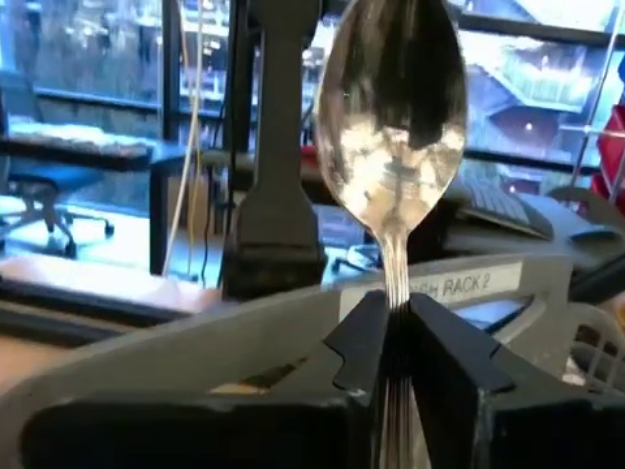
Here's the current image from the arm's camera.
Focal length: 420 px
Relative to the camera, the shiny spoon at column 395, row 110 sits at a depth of 116 mm.
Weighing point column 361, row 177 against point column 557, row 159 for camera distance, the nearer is point column 361, row 177.
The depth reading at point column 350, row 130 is 116 mm.
